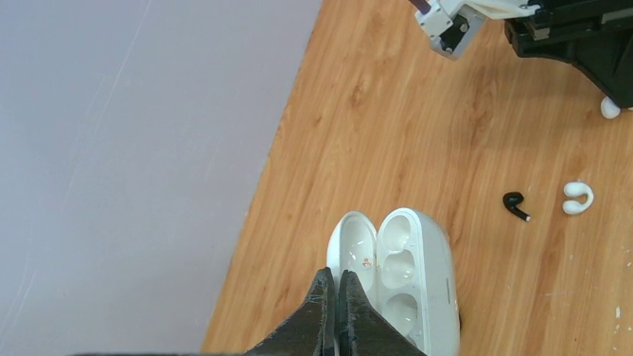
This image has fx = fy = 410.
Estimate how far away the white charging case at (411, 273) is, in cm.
15.3
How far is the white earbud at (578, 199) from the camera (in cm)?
34.4
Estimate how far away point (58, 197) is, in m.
0.453
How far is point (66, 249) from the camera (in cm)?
46.5
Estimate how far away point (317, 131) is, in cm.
59.5
